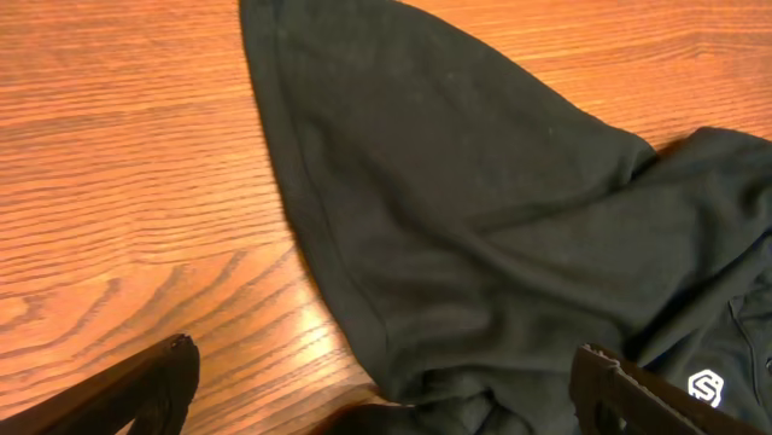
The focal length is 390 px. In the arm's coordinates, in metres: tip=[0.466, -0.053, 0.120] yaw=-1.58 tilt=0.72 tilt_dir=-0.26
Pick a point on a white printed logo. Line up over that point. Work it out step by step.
White printed logo: at (706, 382)
Where the gripper would land: (336, 332)
Error right in the image ≈ 0.231 m
Error up in the image ≈ -0.031 m
Image right, in the arm's axes = (cos(yaw), sin(yaw)) = (cos(-1.58), sin(-1.58)) = (-0.009, -1.000)
Image up, in the arm's axes = (-sin(yaw), cos(yaw)) = (1.000, -0.009)
Move = error right × image right + error up × image up = 0.231 × (-0.009, -1.000) + (-0.031) × (1.000, -0.009) = (-0.033, -0.231) m
New position = tip + move = (0.466, -0.053) + (-0.033, -0.231) = (0.433, -0.284) m
Length of the move = √((-0.033)² + (-0.231)²) = 0.233 m
Lined up before moving (within 0.02 m)? 0.233 ≥ 0.02, so no
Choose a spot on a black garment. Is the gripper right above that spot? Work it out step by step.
Black garment: at (510, 241)
Where the gripper would land: (336, 332)
Error right in the image ≈ 0.103 m
Error up in the image ≈ 0.054 m
Image right, in the arm's axes = (cos(yaw), sin(yaw)) = (cos(-1.58), sin(-1.58)) = (-0.009, -1.000)
Image up, in the arm's axes = (-sin(yaw), cos(yaw)) = (1.000, -0.009)
Move = error right × image right + error up × image up = 0.103 × (-0.009, -1.000) + 0.054 × (1.000, -0.009) = (0.053, -0.103) m
New position = tip + move = (0.466, -0.053) + (0.053, -0.103) = (0.519, -0.156) m
Length of the move = √(0.053² + (-0.103)²) = 0.116 m
Lined up (within 0.02 m)? 0.116 ≥ 0.02, so no
